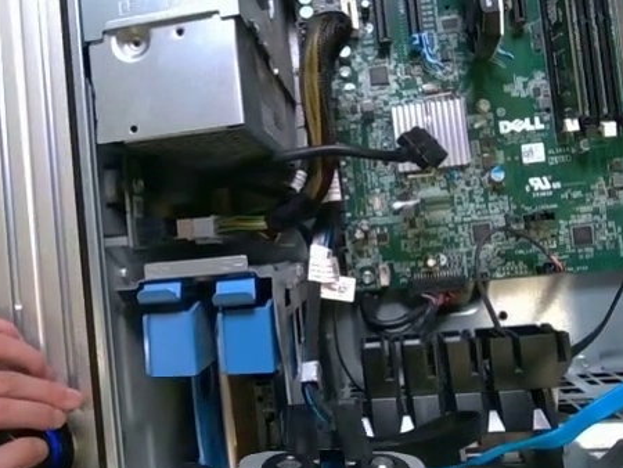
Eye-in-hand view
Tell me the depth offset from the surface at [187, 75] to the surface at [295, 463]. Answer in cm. -10.4 cm
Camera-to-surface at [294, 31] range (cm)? 35.7 cm
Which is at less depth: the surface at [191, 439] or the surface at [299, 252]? the surface at [191, 439]
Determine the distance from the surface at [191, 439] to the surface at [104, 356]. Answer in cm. 10.2 cm
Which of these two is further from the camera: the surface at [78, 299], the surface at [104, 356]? the surface at [78, 299]
